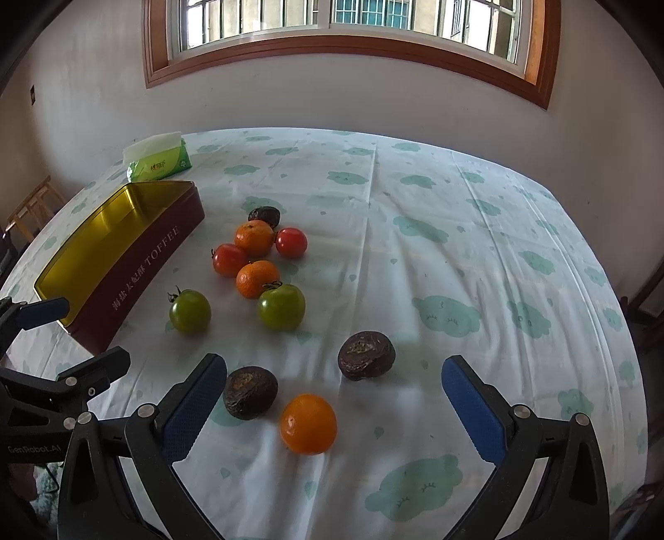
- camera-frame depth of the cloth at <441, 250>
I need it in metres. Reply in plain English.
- The cloth at <441, 250> appears at a camera distance of 0.28m.
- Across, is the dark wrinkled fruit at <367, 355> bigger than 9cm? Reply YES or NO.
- NO
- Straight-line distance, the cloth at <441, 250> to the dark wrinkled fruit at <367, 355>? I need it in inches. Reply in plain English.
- The direct distance between the cloth at <441, 250> and the dark wrinkled fruit at <367, 355> works out to 7in.
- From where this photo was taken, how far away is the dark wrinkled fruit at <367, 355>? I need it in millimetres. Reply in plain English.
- The dark wrinkled fruit at <367, 355> lies at roughly 163mm from the camera.
